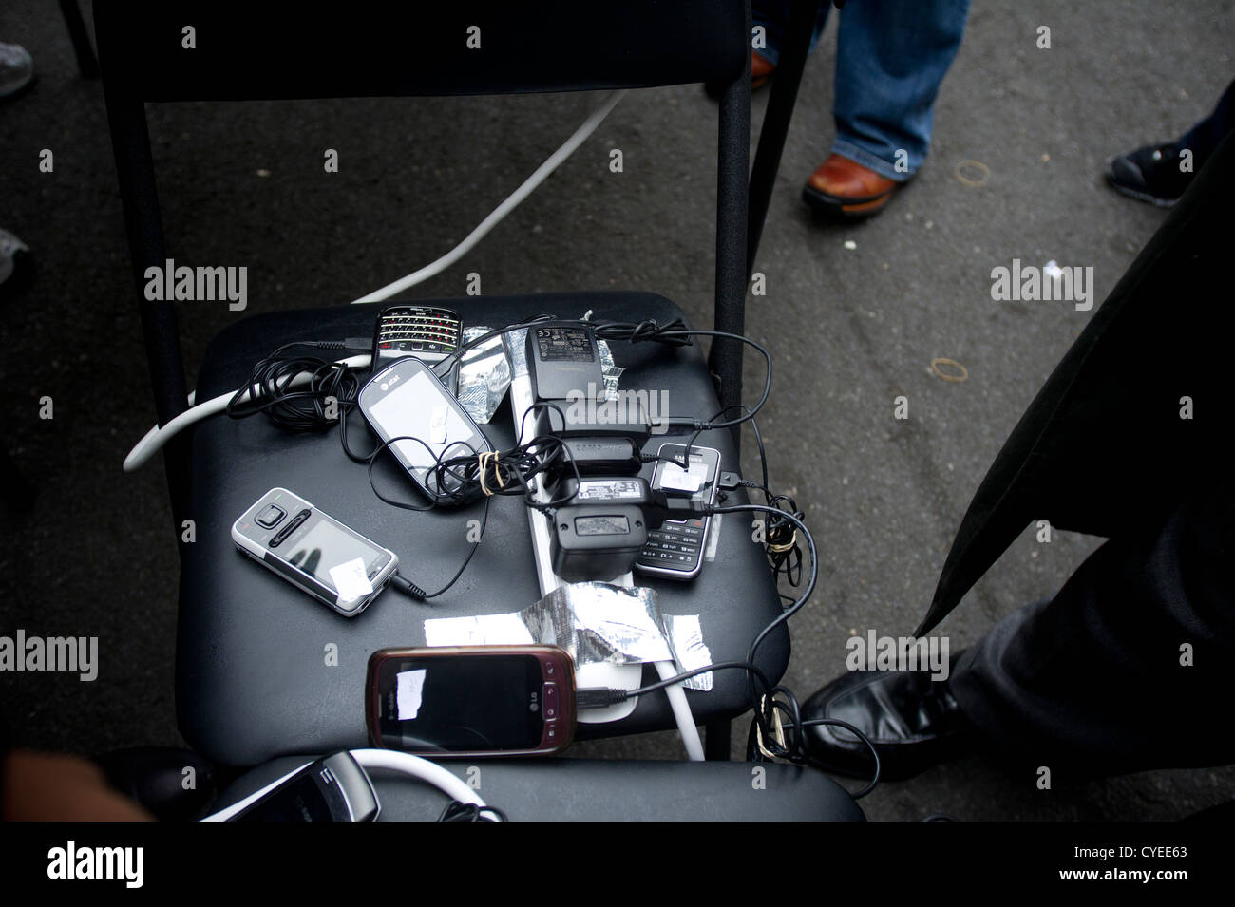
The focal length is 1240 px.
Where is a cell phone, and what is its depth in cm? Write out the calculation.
Position in the image: (470, 700)
Edges: (367, 700), (572, 700)
Size in the image = 572 - 367 = 205 px
Real size ≈ 11.4 cm
Distance = focal length · real size / size in the image = 1240 · 11.4 / 205 = 69.0 cm
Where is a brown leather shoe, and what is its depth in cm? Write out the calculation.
Position in the image: (847, 189)
Edges: (806, 186), (892, 193)
Size in the image = √((892 - 806)² + (193 - 186)²) = 86 px
Real size ≈ 10.9 cm
Distance = focal length · real size / size in the image = 1240 · 10.9 / 86 = 157.2 cm
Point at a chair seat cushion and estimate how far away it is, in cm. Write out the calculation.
Position in the image: (605, 791)
Edges: (230, 786), (857, 806)
Size in the image = √((857 - 230)² + (806 - 786)²) = 627 px
Real size ≈ 33.9 cm
Distance = focal length · real size / size in the image = 1240 · 33.9 / 627 = 67.0 cm
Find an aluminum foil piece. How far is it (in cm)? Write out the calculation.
Position in the image: (579, 627)
Edges: (425, 625), (696, 627)
Size in the image = √((696 - 425)² + (627 - 625)²) = 271 px
Real size ≈ 15.8 cm
Distance = focal length · real size / size in the image = 1240 · 15.8 / 271 = 72.3 cm
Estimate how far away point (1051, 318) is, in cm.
152.4
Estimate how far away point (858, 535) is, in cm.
127.7
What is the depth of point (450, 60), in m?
0.811
